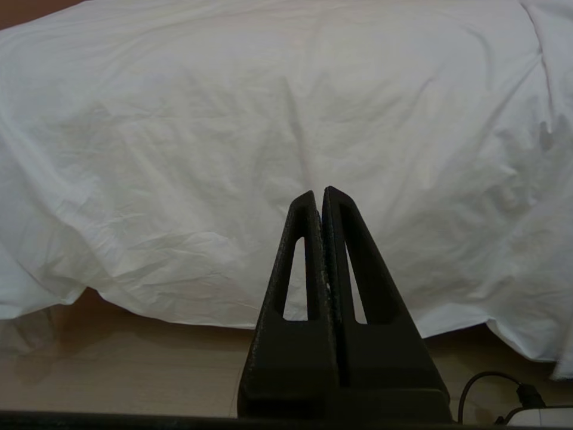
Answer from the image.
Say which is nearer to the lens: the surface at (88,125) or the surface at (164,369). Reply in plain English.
Depth-wise, of the surface at (88,125) and the surface at (164,369), the nearer is the surface at (88,125).
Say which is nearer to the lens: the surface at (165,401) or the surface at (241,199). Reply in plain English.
Depth-wise, of the surface at (165,401) and the surface at (241,199), the nearer is the surface at (241,199).
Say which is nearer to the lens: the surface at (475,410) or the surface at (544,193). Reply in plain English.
Depth-wise, of the surface at (475,410) and the surface at (544,193), the nearer is the surface at (544,193).
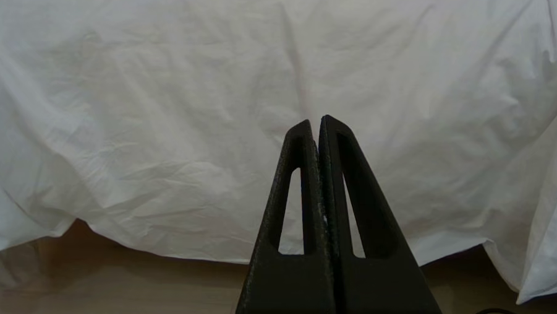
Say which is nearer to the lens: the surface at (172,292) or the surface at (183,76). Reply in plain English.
Depth-wise, of the surface at (172,292) and the surface at (183,76), the nearer is the surface at (183,76).
